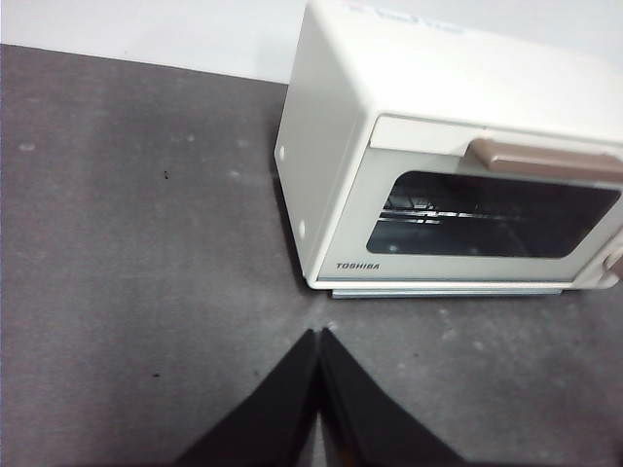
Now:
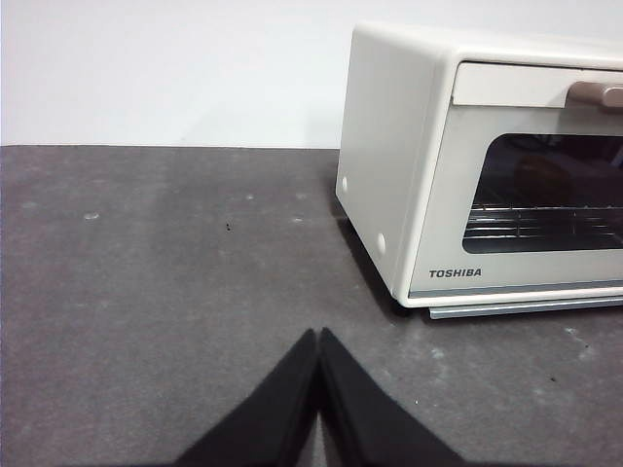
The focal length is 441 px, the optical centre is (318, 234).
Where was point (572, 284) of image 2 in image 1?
[452, 279]
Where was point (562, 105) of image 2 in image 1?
[462, 154]
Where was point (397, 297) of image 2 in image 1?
[307, 279]
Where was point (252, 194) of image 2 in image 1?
[193, 135]
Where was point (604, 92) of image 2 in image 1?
[492, 160]
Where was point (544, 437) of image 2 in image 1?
hidden
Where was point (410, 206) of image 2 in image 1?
[326, 214]
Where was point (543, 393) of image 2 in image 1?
[405, 367]
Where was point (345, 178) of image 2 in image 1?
[282, 147]
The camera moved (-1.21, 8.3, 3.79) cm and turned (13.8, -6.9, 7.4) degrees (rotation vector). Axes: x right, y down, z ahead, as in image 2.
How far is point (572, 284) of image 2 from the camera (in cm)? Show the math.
In image 1: (452, 279)
Lens distortion: small
With the camera's turn undone = (452, 279) rotated by (-13.8, 6.9, -7.4) degrees = (534, 372)
Disparity in y = 372 - 284 = 88 px
Pixels from centre = 372 - 234 = 138 px
Depth = (focal length × move down - pixels from centre × move ahead) / disparity = (441 × 8.3 - 138 × 3.79) / 88 = (3660.3 - 523.02) / 88 = 3137.28 / 88 = 35.7 cm
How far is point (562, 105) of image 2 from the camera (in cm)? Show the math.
In image 1: (462, 154)
Lens distortion: small
With the camera's turn undone = (462, 154) rotated by (-13.8, 6.9, -7.4) degrees = (515, 238)
Disparity in y = 238 - 105 = 133 px
Pixels from centre = 238 - 234 = 4 px
Depth = (focal length × move down - pixels from centre × move ahead) / disparity = (441 × 8.3 - 4 × 3.79) / 133 = (3660.3 - 15.16) / 133 = 3645.14 / 133 = 27.4 cm
